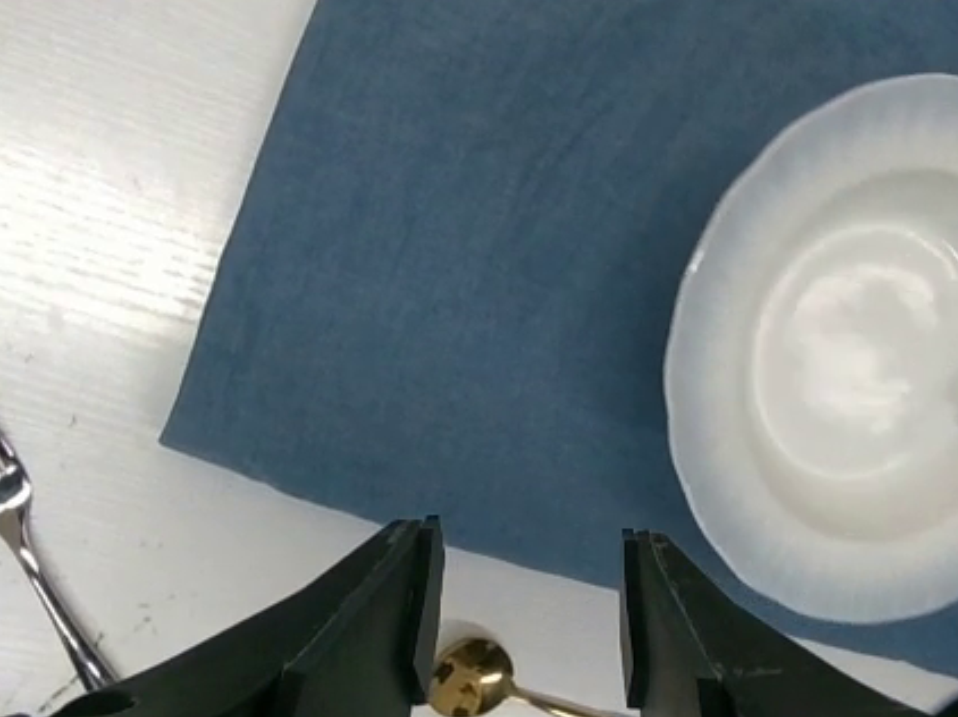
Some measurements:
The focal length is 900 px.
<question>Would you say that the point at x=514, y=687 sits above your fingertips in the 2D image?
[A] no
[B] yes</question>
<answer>A</answer>
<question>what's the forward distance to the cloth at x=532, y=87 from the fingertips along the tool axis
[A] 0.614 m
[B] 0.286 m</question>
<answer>B</answer>
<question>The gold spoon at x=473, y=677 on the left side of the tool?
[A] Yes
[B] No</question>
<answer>A</answer>
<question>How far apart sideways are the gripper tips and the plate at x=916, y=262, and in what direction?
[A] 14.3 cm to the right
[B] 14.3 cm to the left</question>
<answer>A</answer>
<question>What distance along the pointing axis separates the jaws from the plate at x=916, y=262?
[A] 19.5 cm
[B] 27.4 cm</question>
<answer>A</answer>
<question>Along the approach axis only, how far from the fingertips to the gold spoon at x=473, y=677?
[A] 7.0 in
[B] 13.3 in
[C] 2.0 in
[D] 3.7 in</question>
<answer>D</answer>
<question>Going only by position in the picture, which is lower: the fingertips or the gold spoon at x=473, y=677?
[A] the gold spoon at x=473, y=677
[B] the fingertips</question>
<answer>A</answer>
